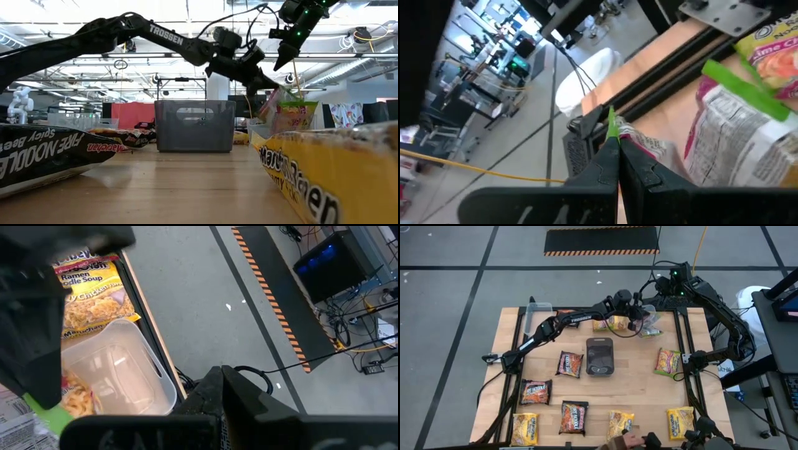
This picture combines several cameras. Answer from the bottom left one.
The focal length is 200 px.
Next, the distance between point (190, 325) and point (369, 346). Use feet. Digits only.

7

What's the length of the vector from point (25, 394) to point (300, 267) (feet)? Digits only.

8

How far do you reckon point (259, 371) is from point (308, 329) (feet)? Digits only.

3

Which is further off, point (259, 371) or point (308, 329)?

point (308, 329)

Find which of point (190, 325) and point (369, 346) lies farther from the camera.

point (369, 346)

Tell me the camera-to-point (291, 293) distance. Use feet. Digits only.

6

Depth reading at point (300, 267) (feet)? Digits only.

7

